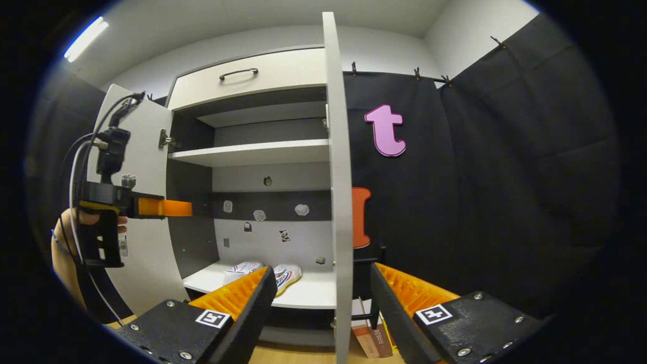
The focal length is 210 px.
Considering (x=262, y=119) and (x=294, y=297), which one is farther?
(x=262, y=119)

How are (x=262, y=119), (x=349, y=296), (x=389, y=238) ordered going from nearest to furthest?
(x=349, y=296)
(x=262, y=119)
(x=389, y=238)

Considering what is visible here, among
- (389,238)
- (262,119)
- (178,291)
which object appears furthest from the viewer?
(389,238)

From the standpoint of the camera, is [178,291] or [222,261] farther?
[222,261]

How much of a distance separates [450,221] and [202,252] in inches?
43.41

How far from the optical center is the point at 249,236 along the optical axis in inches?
28.46

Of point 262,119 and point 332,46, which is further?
point 262,119

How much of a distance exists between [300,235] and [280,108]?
1.670 feet

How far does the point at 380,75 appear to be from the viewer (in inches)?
36.41

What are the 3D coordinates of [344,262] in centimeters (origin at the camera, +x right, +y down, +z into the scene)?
(1.8, 7.8, 15.7)

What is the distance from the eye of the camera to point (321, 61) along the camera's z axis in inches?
17.06

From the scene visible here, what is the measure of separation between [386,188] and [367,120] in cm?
37.1

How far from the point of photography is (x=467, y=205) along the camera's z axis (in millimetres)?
785

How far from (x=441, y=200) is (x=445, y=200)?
0.088ft

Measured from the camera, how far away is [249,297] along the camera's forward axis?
0.10 meters

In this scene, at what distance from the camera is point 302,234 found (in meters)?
0.71

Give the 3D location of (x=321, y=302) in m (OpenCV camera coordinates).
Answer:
(-0.002, 0.363, 0.437)

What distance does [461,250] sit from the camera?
2.559 feet

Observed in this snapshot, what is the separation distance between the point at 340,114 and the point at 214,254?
811mm

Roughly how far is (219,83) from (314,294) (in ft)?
2.43

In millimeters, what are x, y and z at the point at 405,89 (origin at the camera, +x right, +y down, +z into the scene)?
(447, -565, 907)

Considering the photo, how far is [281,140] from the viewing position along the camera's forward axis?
718 mm

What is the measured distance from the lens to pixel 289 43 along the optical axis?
137.7cm
